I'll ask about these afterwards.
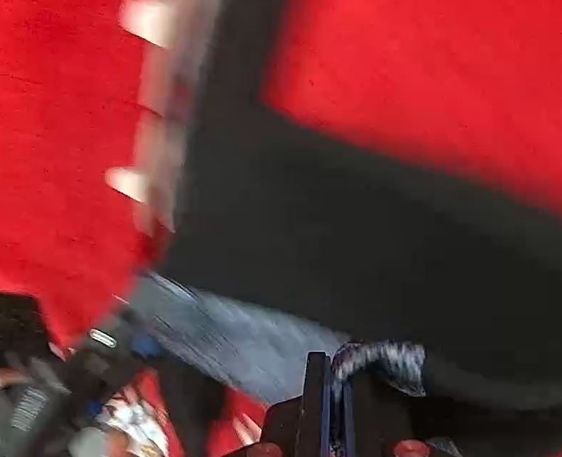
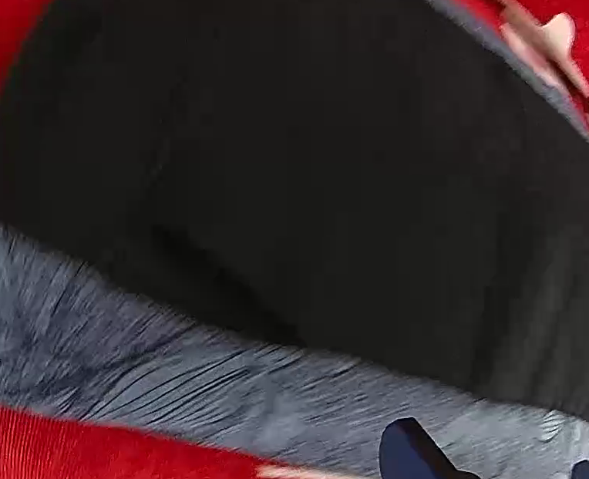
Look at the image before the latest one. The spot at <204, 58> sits 33.1 centimetres from the camera.
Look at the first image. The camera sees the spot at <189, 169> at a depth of 37.1 centimetres.
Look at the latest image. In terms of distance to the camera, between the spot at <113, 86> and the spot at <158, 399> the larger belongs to the spot at <113, 86>.
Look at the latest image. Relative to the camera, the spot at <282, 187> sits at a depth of 20.2 centimetres.
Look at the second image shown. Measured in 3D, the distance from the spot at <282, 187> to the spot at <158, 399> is 10.1 centimetres.
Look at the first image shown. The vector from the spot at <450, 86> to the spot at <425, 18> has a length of 3.4 centimetres.
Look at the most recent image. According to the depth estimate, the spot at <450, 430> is 22.8 centimetres from the camera.
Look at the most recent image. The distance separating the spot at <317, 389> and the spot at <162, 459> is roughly 7.2 centimetres.
